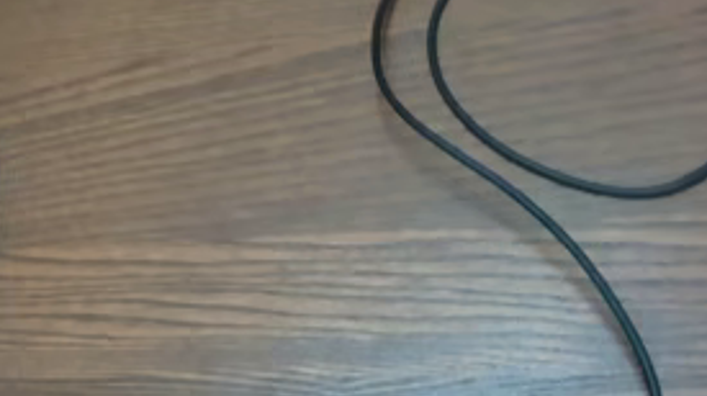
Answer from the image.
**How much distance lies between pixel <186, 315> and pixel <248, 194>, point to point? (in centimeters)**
That's roughly 7.2 cm.

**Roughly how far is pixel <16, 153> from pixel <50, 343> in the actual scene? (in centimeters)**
~12.4 cm

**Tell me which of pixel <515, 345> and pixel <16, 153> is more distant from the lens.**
The farther one is pixel <16, 153>.

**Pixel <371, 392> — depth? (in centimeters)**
38.7 cm from the camera.

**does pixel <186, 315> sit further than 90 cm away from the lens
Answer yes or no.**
no

